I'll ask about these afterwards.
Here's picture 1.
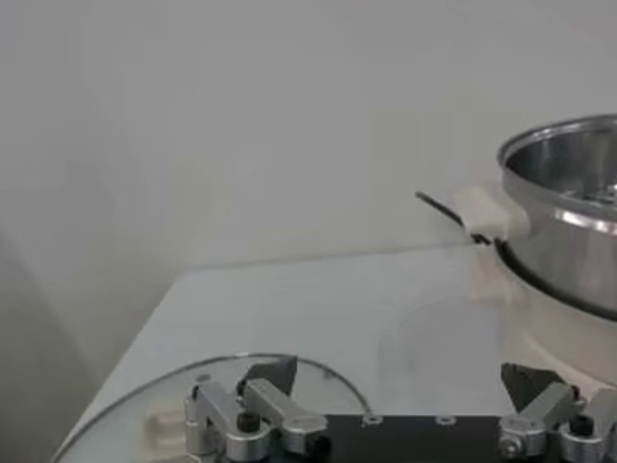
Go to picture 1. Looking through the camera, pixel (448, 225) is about 0.729 meters away.
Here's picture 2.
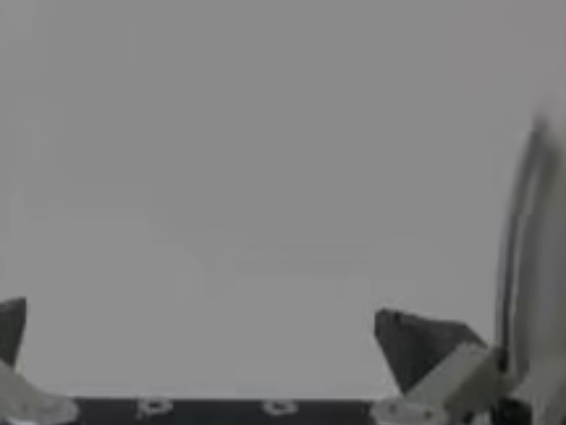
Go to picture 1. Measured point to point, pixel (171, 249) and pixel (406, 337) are 0.394 meters apart.
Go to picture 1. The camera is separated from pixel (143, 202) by 0.756 meters.
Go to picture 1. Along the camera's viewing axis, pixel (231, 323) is 0.632 meters out.
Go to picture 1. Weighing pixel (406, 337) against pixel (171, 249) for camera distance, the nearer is pixel (406, 337).
